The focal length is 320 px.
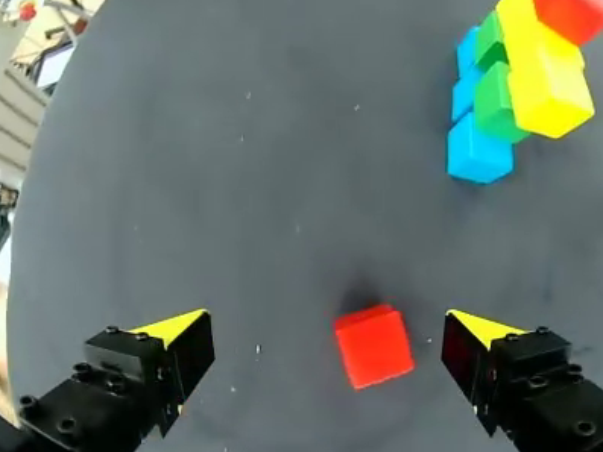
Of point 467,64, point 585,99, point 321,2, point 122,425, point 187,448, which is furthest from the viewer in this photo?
point 321,2

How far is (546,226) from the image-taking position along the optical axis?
0.556 ft

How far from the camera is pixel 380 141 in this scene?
179 mm

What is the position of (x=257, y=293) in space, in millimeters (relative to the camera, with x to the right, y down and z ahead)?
(-23, 35, 166)

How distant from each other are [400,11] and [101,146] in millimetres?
237

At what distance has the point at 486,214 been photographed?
0.17 meters

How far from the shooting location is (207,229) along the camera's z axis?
6.74 inches

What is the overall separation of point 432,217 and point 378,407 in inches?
4.44

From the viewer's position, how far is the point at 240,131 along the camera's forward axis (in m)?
0.18

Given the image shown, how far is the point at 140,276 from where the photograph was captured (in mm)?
167

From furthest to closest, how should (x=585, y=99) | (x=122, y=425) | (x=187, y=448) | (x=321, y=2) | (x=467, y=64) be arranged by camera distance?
(x=321, y=2), (x=467, y=64), (x=187, y=448), (x=585, y=99), (x=122, y=425)

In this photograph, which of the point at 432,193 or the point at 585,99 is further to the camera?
the point at 432,193

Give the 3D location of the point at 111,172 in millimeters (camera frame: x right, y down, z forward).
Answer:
(-122, -32, 177)

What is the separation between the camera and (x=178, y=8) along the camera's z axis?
199mm

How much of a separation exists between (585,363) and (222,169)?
289 mm

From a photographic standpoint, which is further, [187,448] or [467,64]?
[467,64]

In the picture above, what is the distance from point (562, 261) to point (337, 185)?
16.4 centimetres

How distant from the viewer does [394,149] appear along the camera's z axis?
17.8cm

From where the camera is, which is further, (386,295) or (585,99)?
(386,295)

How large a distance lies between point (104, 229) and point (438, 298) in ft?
0.66

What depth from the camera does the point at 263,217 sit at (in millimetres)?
172

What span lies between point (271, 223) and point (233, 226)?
21mm

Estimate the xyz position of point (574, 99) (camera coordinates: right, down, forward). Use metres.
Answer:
(0.112, -0.051, 0.089)
